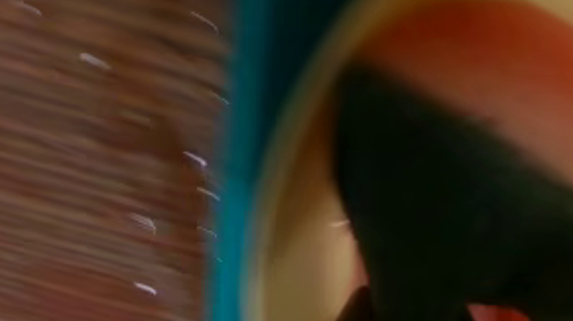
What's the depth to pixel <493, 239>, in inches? roughly 3.8 in
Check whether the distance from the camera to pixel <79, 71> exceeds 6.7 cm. yes
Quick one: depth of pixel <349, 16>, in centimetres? roughly 9.4 cm
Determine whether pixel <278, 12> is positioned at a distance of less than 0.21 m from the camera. yes
